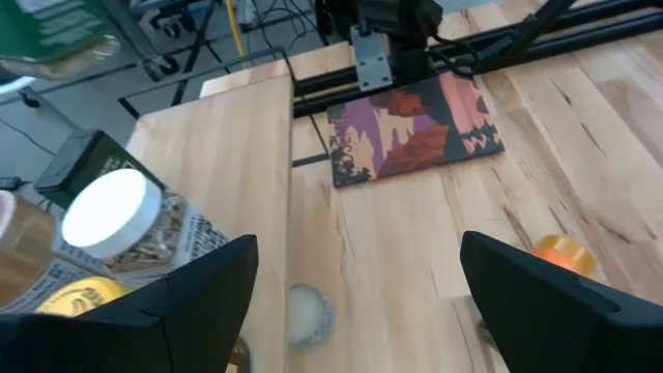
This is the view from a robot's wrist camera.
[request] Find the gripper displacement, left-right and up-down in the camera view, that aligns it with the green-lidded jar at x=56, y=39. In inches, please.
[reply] left 5.7in, up 2.7in
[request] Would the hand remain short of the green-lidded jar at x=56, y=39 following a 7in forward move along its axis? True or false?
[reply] false
